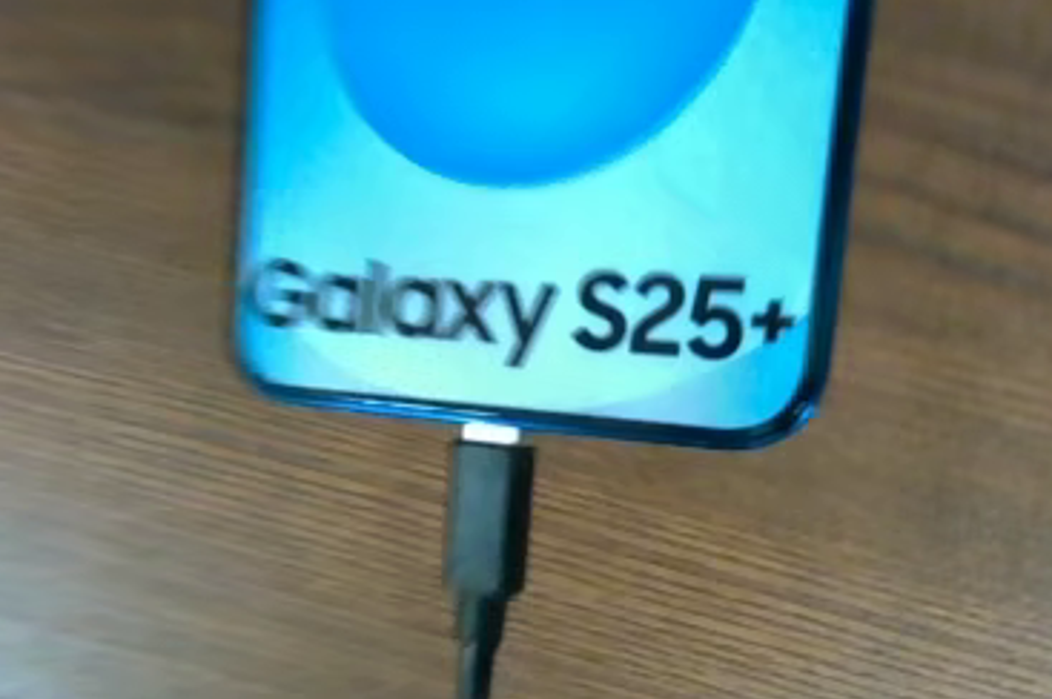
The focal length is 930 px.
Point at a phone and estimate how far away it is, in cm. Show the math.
Location: (548, 150)
Edges: (241, 172), (842, 206)
Span in pixels = sqrt((842 - 241)^2 + (206 - 172)^2) = 602 px
True span ≈ 7.3 cm
Depth = focal length * true span / span in pixels = 930 * 7.3 / 602 = 11.3 cm
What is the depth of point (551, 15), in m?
0.102
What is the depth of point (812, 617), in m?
0.182
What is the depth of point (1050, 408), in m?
0.178
